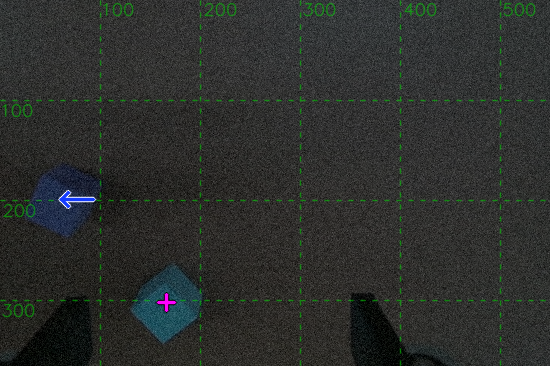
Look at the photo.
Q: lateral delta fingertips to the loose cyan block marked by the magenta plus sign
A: Left 9 centimetres.
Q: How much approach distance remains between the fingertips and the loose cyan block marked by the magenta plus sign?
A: 36 centimetres.
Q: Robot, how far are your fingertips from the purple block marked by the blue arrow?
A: 41 centimetres.
